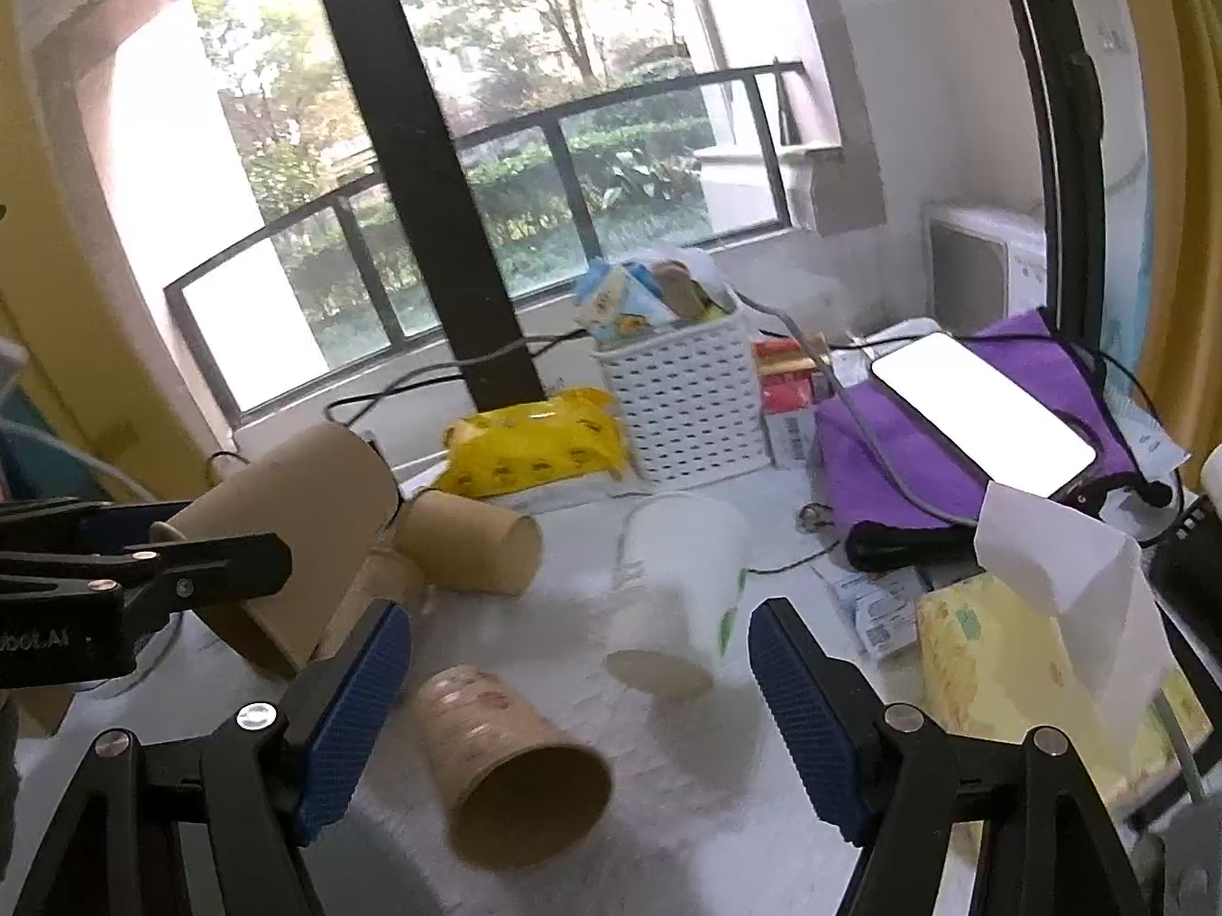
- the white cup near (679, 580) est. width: 0.06 metres
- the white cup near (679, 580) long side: 0.09 metres
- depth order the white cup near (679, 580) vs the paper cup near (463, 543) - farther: The paper cup
